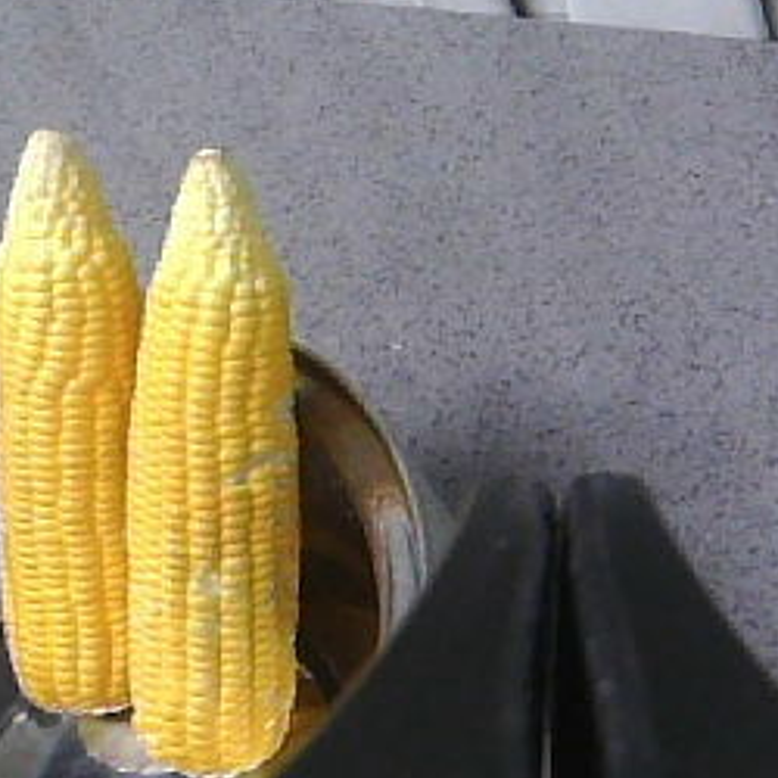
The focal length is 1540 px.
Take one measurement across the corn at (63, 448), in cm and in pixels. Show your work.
Real size ≈ 17.6 cm
Edges: (63, 135), (63, 711)
Size in pixels = 711 - 135 = 576 px
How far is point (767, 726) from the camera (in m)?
0.081
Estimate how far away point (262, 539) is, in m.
0.426
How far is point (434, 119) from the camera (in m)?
0.724
